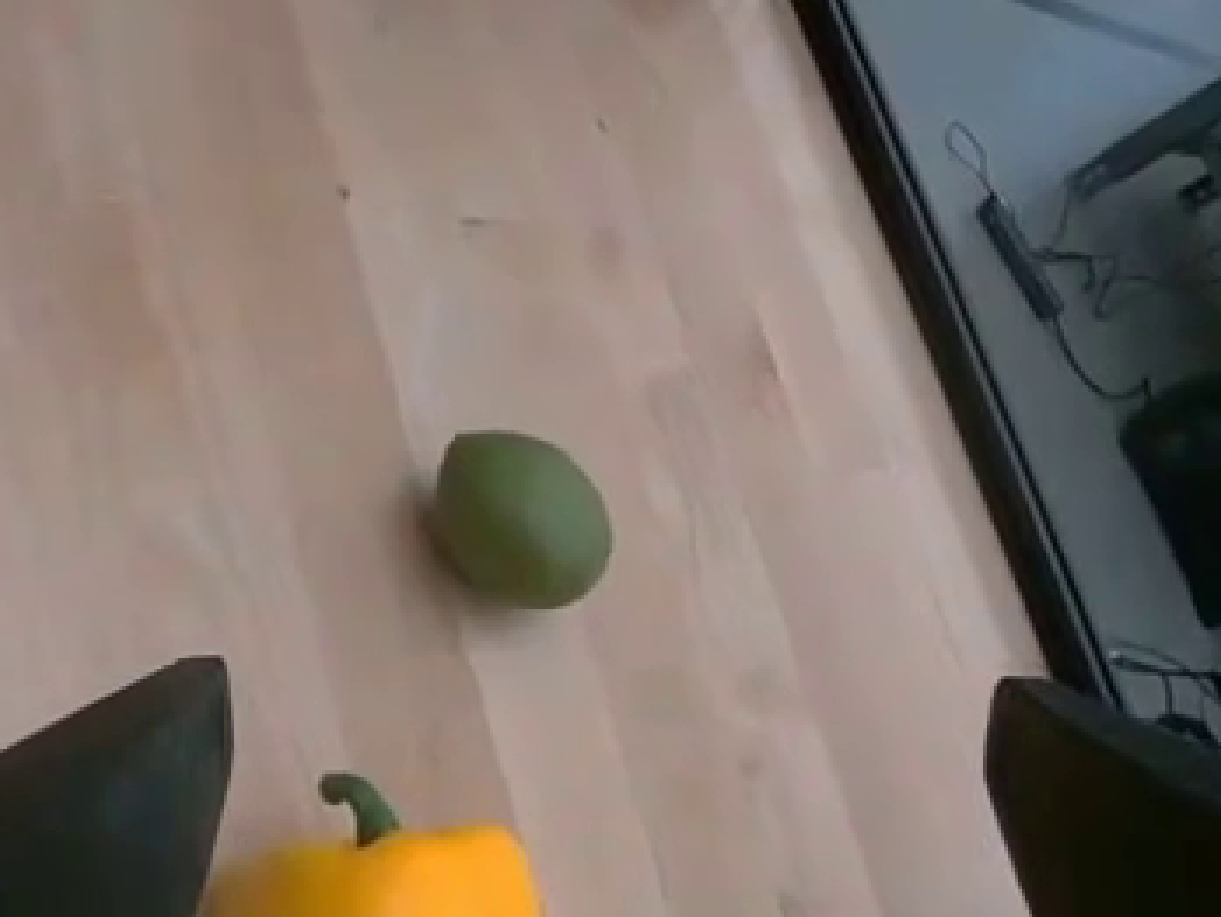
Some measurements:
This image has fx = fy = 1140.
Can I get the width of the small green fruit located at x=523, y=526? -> Looks like 5.4 centimeters.
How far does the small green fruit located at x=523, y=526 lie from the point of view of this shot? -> Looks like 33.5 centimeters.
